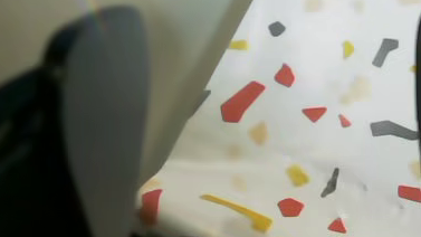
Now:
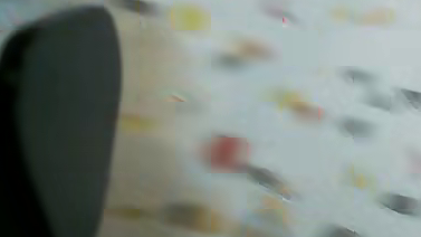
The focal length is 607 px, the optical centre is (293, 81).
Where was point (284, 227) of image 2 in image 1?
out of view
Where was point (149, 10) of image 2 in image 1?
out of view
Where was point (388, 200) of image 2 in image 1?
out of view
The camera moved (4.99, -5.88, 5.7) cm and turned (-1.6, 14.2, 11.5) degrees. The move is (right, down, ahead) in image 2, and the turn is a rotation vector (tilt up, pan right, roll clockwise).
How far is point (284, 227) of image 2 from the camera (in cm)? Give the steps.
Same point in image 1: out of view, so can't triangulate
Estimated depth: about 20.3 cm
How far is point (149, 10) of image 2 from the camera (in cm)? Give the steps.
Same point in image 1: out of view, so can't triangulate
Estimated depth: about 22.9 cm
